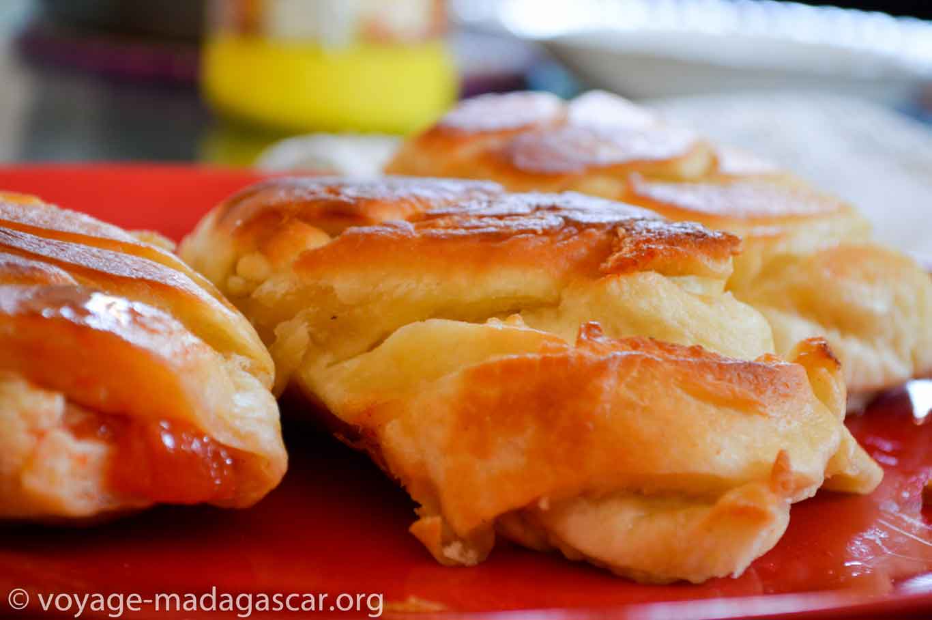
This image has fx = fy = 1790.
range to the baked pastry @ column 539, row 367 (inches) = 8.5
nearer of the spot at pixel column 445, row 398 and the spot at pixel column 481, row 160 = spot at pixel column 445, row 398
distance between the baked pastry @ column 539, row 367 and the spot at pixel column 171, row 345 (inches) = 1.7
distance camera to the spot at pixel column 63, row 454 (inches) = 7.9
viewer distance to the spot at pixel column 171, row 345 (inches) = 8.3
